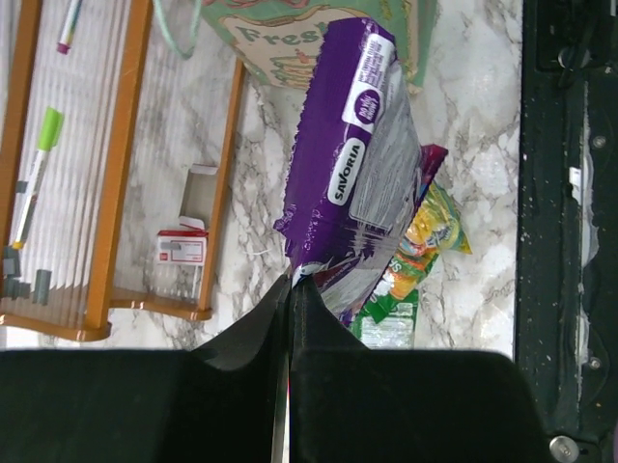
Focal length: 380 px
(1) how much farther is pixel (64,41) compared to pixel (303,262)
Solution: Approx. 22.8 cm.
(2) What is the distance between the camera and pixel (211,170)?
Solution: Approx. 47.8 cm.
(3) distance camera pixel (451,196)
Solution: Approx. 43.9 cm.
